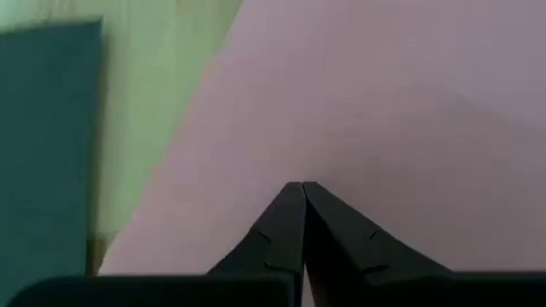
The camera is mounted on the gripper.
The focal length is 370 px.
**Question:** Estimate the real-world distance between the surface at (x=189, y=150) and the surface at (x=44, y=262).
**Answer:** 5.5 cm

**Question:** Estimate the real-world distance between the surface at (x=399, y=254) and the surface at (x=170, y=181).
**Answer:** 7.0 cm

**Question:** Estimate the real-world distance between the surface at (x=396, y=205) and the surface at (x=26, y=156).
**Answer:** 11.5 cm

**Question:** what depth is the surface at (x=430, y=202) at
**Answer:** 10.4 cm

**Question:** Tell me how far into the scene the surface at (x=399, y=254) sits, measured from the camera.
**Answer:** 6.6 cm

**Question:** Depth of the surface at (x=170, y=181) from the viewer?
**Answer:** 11.1 cm

